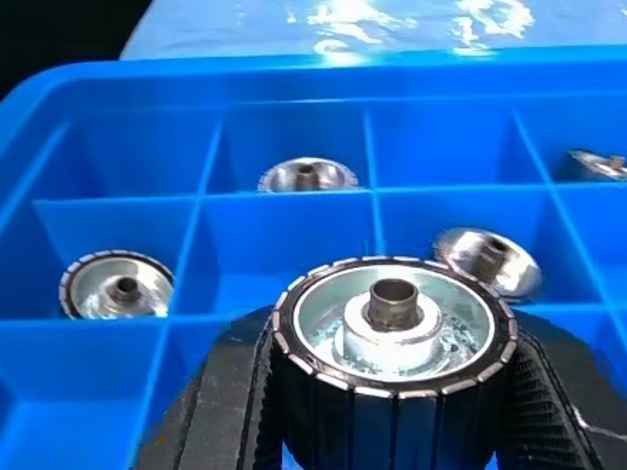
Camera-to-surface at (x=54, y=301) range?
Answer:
18.0 centimeters
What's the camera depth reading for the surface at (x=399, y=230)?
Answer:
18.0 centimeters
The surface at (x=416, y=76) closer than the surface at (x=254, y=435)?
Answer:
nope
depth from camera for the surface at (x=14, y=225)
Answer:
16.9 centimeters
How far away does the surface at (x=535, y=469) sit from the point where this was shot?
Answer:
7.0 centimeters
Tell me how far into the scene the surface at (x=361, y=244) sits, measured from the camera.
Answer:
18.2 centimeters
